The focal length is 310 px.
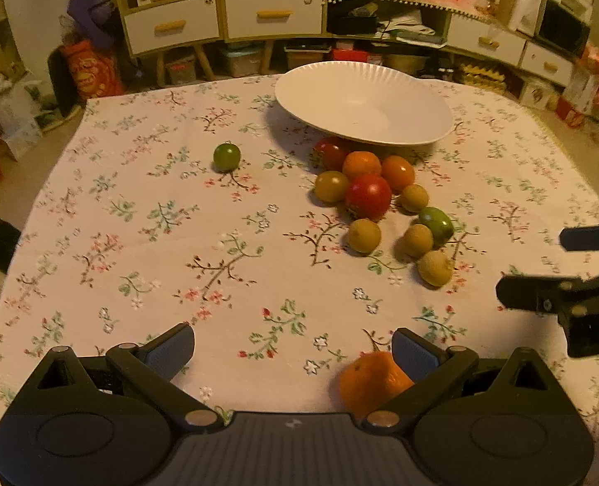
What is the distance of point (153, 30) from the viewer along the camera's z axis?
34.24 inches

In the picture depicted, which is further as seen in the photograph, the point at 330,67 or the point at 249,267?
the point at 330,67

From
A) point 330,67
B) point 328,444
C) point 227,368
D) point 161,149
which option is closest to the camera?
point 328,444

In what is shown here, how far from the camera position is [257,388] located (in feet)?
0.585

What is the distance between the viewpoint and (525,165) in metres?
0.317

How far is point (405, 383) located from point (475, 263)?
0.138 meters

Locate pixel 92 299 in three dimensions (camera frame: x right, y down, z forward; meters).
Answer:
(-0.170, 0.044, 0.210)

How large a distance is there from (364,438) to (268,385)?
141 mm

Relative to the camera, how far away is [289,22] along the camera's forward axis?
95.3 cm

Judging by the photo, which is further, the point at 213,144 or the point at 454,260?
the point at 213,144

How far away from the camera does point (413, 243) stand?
22.4 cm

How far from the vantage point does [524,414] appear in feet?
0.159

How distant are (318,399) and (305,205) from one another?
0.163 metres

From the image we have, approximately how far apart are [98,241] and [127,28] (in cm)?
111.6

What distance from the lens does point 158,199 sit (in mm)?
274

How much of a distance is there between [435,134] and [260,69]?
1092 millimetres

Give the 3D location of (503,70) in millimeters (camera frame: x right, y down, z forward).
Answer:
(1041, -899, 1139)

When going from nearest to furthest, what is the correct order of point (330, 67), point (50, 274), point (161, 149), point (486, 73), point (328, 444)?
1. point (328, 444)
2. point (50, 274)
3. point (161, 149)
4. point (330, 67)
5. point (486, 73)

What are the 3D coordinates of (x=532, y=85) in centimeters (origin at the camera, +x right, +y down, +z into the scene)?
(121.9, -84.7, 111.3)

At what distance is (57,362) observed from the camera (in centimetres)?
6.7

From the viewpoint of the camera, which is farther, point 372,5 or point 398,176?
point 372,5

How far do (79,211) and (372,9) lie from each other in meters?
1.173

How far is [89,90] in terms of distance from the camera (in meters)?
1.006
